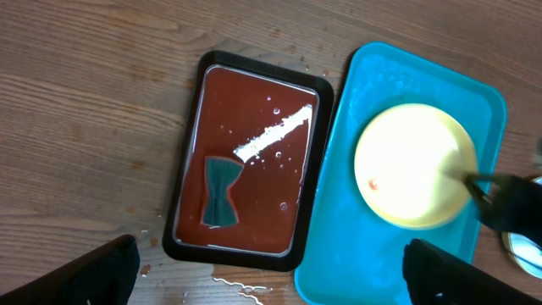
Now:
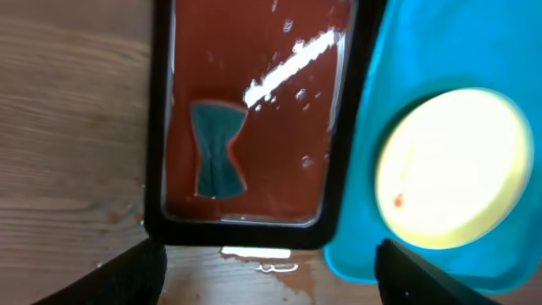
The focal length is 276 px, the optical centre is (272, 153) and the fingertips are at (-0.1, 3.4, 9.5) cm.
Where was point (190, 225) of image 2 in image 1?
[193, 248]
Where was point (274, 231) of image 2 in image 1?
[256, 258]
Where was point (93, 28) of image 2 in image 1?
[146, 103]
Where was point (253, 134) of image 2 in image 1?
[246, 182]
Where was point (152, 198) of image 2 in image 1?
[169, 224]
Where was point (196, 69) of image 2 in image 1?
[212, 134]
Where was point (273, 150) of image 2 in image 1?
[259, 195]
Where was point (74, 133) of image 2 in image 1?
[118, 173]
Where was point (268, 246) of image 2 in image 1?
[251, 269]
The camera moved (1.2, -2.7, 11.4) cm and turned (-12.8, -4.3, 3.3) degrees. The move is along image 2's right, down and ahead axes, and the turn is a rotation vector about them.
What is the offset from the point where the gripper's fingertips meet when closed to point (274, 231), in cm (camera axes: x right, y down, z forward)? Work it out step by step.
In image 1: (256, 258)
Lens distortion: small
With the camera's turn undone = (256, 258) rotated by (12.8, 4.3, -3.3) degrees = (281, 192)
Parallax in y = 192 - 231 = -39 px
Pixels from centre = 192 - 153 = 39 px
Depth = (focal length * move down - pixels from centre * move ahead) / parallax = (276 * (-2.7) - 39 * 11.4) / (-39) = (-745.2 - 444.6) / (-39) = -1189.8 / (-39) = 30.5 cm
Right of the camera = (x - centre x) * depth / focal length = (274 - 272) * 30.5 / 276 = 0.2 cm
Down from the camera = (y - centre y) * depth / focal length = (231 - 153) * 30.5 / 276 = 8.6 cm
From the fingertips = (right, down, depth) - fingertips = (0.2, 8.6, 30.5) - (-0.1, 3.4, 9.5) = (0.3, 5.2, 21.0) cm
Would the fingertips close on that exact spot? no
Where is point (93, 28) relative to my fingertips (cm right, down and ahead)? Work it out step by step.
In image 1: (146, 103)
Lens distortion: small
With the camera's turn undone = (146, 103) rotated by (12.8, 4.3, -3.3) degrees = (159, 46)
Parallax in x = 159 - 93 = 66 px
Pixels from centre = 159 - 272 = -113 px
Depth = (focal length * move right - pixels from centre * move ahead) / parallax = (276 * 1.2 - (-113) * 11.4) / 66 = (331.2 - (-1288.2)) / 66 = 1619.4 / 66 = 24.5 cm
Right of the camera ≈ -16.1 cm
Down from the camera ≈ -11.2 cm
From the fingertips = (right, down, depth) - fingertips = (-16.1, -11.2, 24.5) - (-0.1, 3.4, 9.5) = (-16.0, -14.6, 15.0) cm
Would the fingertips close on that exact spot? no
